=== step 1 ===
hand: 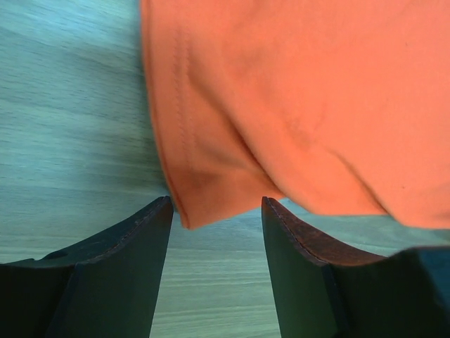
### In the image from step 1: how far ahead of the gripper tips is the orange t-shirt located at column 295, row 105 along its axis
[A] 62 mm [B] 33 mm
A

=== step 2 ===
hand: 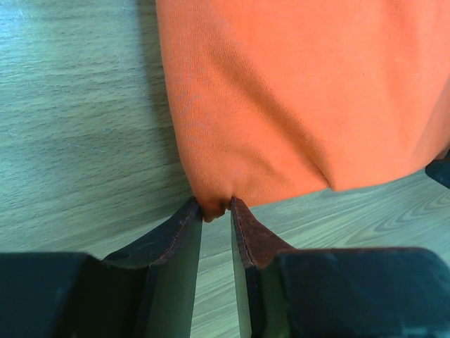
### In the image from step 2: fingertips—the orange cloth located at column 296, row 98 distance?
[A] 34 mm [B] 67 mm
B

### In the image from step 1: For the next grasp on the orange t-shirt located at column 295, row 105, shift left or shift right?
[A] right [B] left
A

